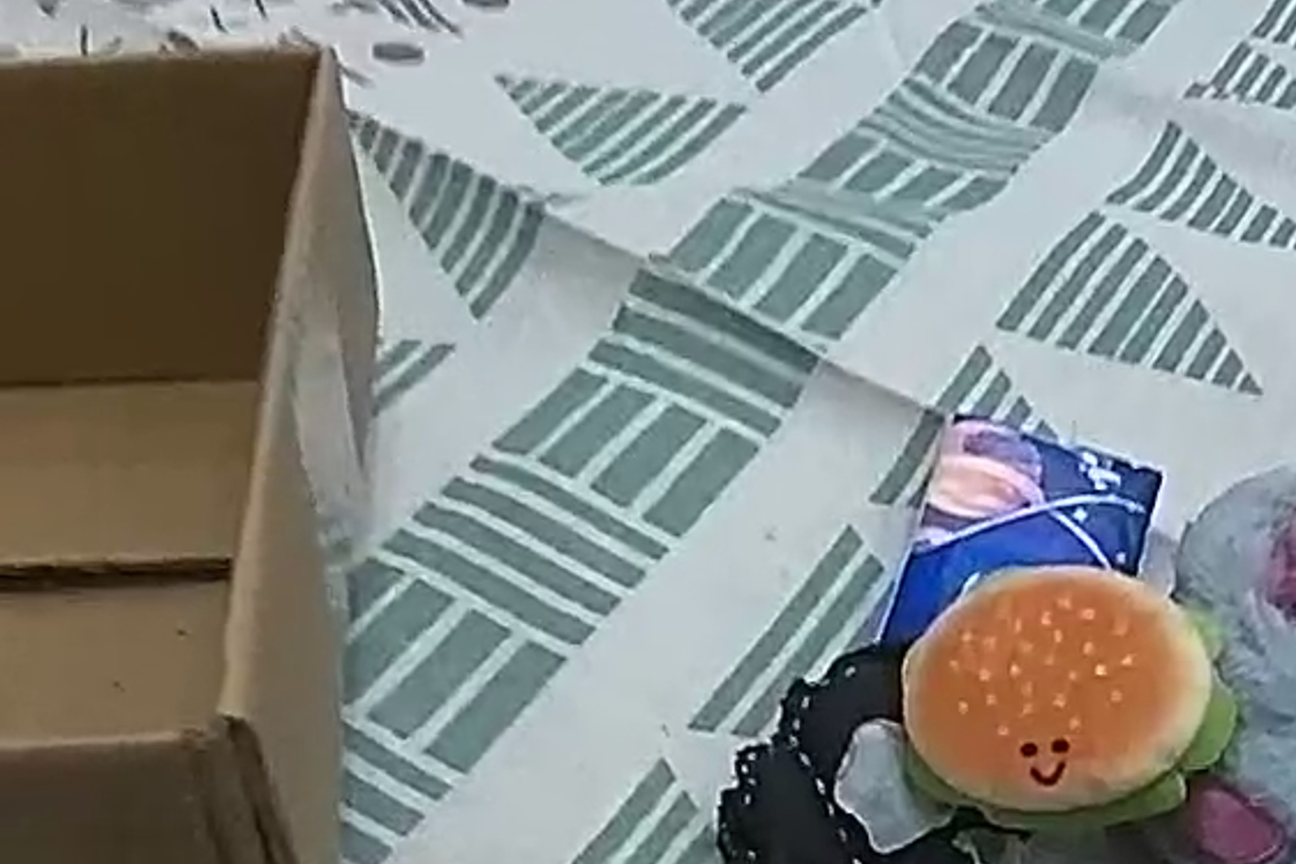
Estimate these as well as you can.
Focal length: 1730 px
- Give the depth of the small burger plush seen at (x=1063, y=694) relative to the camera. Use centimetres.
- 31.8 centimetres
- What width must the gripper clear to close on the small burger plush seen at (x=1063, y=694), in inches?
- 2.4 inches
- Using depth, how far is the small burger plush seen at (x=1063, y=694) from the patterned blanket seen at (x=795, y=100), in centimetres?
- 28.5 centimetres
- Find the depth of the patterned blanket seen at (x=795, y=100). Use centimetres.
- 52.7 centimetres
